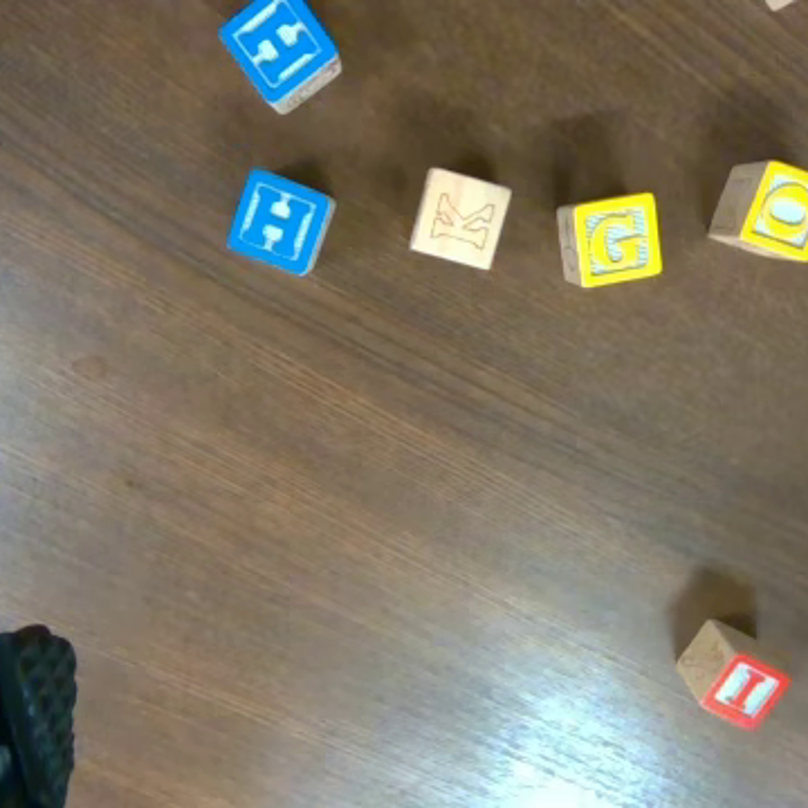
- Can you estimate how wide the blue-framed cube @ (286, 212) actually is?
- Around 32 mm across.
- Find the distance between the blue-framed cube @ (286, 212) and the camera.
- Roughly 262 mm from the viewpoint.
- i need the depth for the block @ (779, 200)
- Close to 269 mm.
